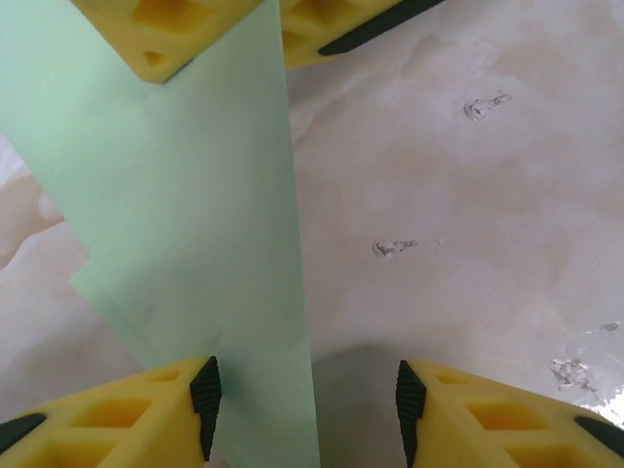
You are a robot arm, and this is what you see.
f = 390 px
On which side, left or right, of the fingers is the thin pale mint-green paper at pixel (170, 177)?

Left

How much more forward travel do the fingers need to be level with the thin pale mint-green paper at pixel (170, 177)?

4.9 centimetres

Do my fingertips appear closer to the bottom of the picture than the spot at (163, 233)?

Yes

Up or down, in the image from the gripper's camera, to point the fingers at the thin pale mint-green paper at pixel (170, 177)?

Up

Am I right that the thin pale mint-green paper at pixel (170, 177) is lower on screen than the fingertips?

No

